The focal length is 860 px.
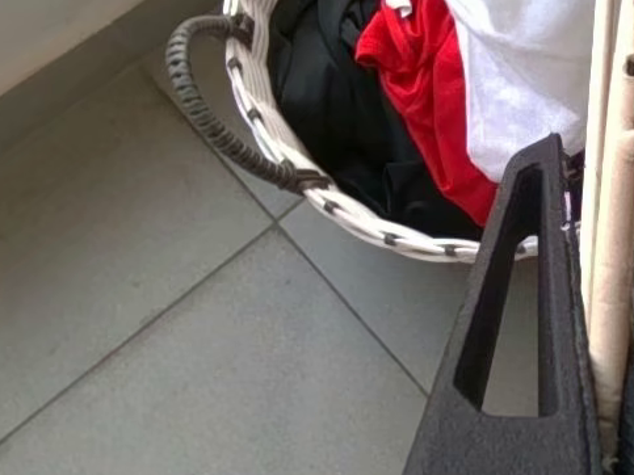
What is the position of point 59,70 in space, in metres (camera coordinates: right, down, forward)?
(-0.245, -0.166, 0.904)

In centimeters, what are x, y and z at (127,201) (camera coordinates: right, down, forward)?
(-18.5, -3.8, 92.7)

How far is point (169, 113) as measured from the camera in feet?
3.12

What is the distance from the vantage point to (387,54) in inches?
22.75

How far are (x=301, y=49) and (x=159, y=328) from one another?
367 mm

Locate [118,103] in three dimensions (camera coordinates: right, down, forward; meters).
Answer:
(-0.201, -0.143, 0.956)

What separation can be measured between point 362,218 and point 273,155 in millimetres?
72

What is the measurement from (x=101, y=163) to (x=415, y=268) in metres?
0.34

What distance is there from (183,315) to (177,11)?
1.045 feet

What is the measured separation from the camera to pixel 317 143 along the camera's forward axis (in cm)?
62.4

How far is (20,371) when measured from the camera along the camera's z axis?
89.0 cm

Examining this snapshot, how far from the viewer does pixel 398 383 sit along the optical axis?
836 millimetres

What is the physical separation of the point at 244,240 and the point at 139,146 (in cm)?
15.3

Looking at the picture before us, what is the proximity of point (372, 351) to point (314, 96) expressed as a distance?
32.0 centimetres

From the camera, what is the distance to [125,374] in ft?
2.87

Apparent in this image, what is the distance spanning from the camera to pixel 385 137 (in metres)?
0.60

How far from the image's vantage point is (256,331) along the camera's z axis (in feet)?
2.86

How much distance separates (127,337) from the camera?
886mm
